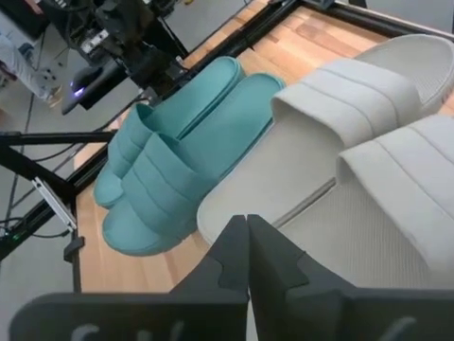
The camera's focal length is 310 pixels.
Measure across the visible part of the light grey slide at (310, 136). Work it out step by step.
True size ≈ 25.5 cm
Edge pixels: (197, 219), (443, 39)
Size in the image = √((443 − 197)² + (219 − 39)²) = 305 px
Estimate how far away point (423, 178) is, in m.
0.172
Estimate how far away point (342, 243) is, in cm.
21.5
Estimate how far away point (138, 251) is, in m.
0.317
